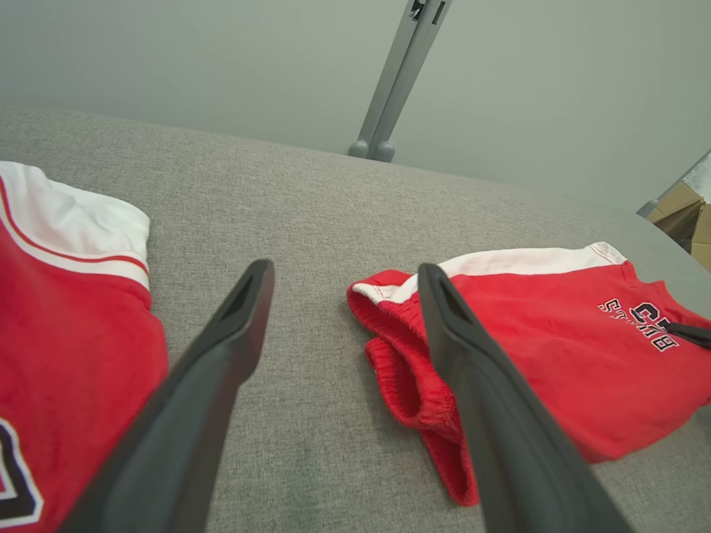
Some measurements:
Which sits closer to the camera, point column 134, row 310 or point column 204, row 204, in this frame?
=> Point column 134, row 310
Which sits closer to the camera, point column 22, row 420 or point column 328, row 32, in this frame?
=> Point column 22, row 420
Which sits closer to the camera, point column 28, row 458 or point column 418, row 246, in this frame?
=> Point column 28, row 458
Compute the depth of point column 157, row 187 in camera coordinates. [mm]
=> 242 mm
